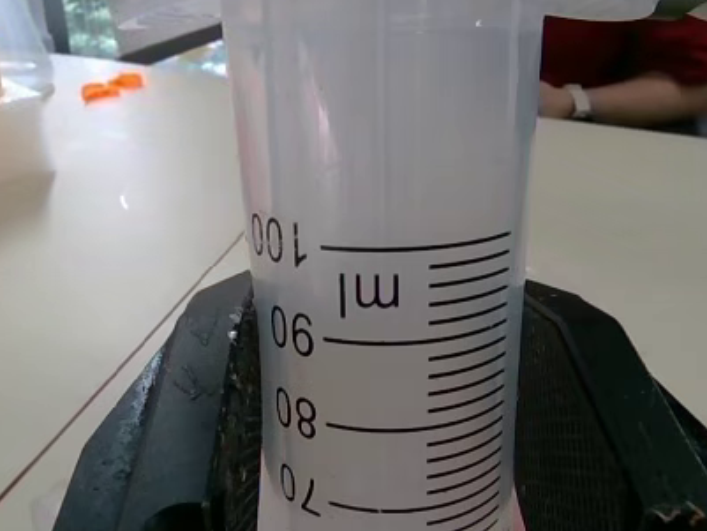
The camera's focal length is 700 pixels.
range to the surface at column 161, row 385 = 2.7in
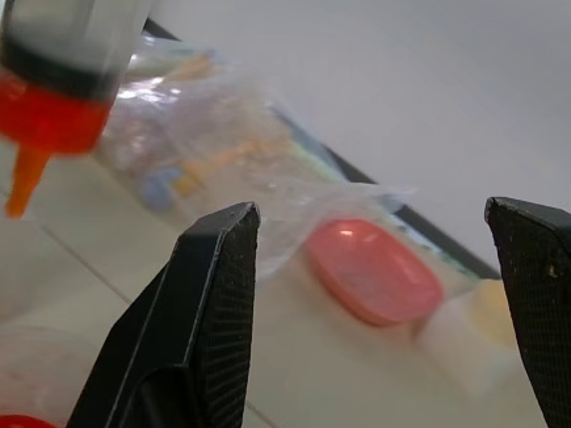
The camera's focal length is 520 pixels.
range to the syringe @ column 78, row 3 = 7.4in
